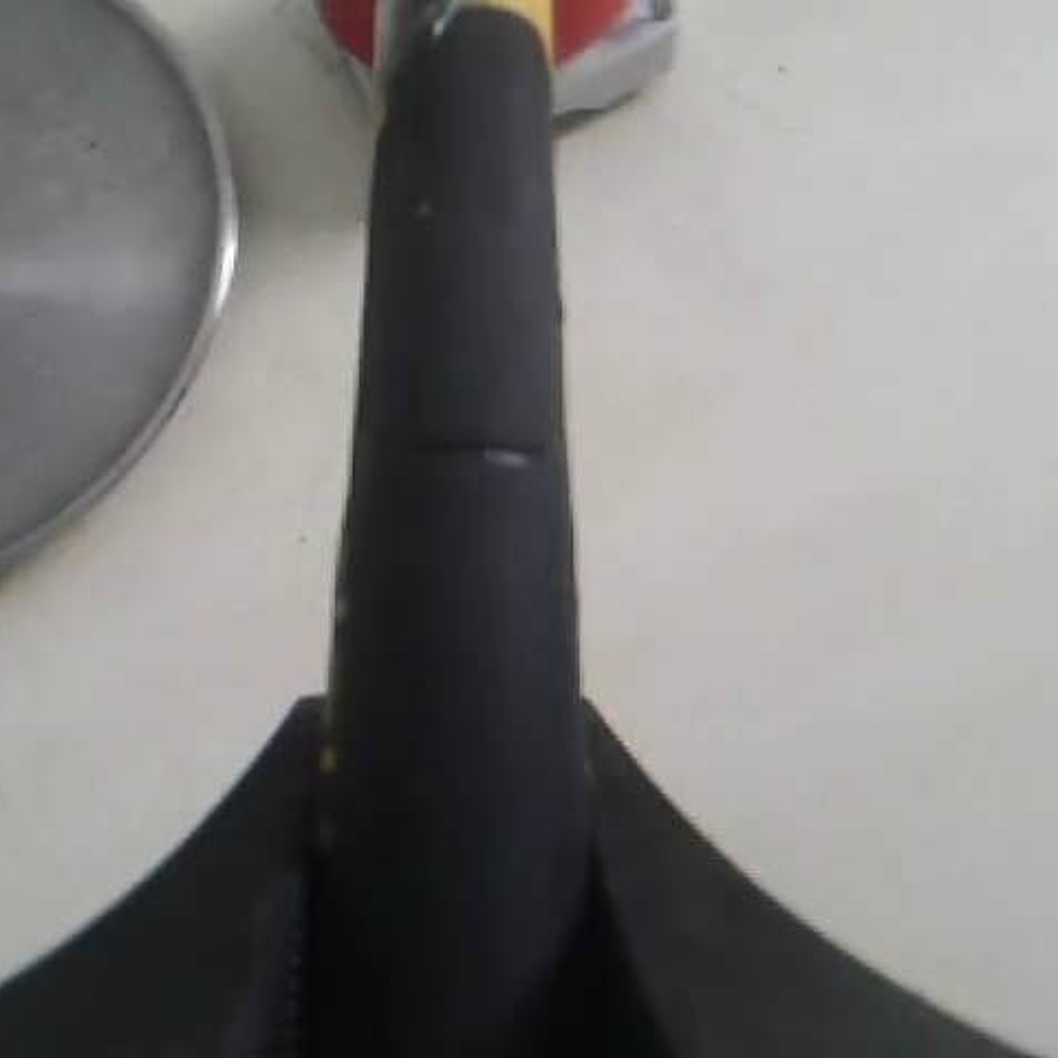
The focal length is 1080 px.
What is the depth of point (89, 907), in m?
0.280
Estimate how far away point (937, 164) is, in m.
0.300
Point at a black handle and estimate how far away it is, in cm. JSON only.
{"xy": [455, 825], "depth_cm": 7.5}
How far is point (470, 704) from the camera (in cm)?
7.8
